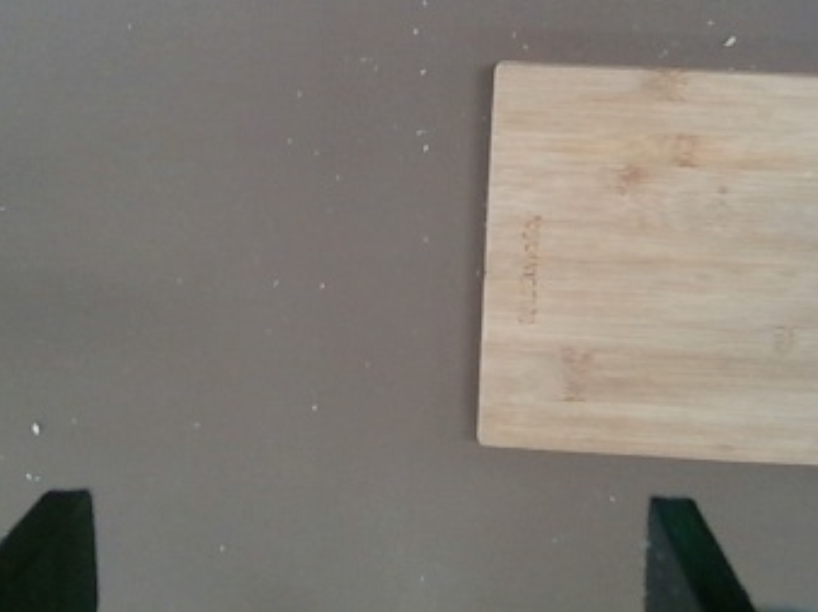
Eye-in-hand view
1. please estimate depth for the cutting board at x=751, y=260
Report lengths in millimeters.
Around 541 millimetres.
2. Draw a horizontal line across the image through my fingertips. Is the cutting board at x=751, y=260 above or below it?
Above.
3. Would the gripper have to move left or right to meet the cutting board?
Right.
